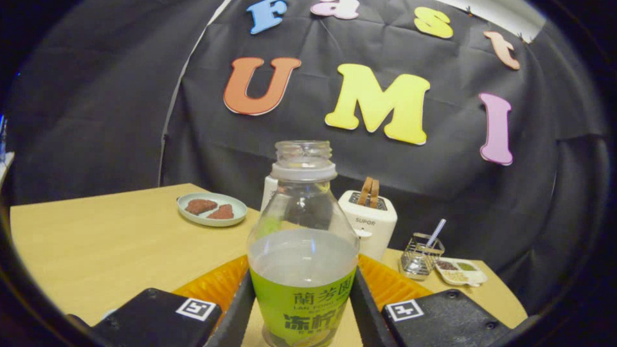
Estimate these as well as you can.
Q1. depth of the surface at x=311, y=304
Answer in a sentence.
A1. By my estimate, the surface at x=311, y=304 is 9.3 centimeters from the camera.

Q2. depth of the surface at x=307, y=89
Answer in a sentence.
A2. By my estimate, the surface at x=307, y=89 is 65.6 centimeters from the camera.

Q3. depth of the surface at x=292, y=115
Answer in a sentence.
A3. By my estimate, the surface at x=292, y=115 is 66.9 centimeters from the camera.

